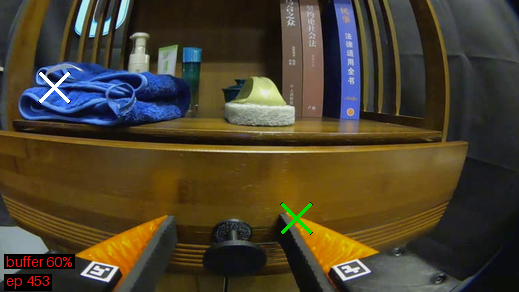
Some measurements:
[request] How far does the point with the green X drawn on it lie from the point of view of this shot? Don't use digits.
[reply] one hundred forty-two millimetres
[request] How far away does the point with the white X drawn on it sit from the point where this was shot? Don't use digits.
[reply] one hundred forty-eight millimetres
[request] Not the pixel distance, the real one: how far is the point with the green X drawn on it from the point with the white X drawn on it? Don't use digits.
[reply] two hundred sixty-eight millimetres
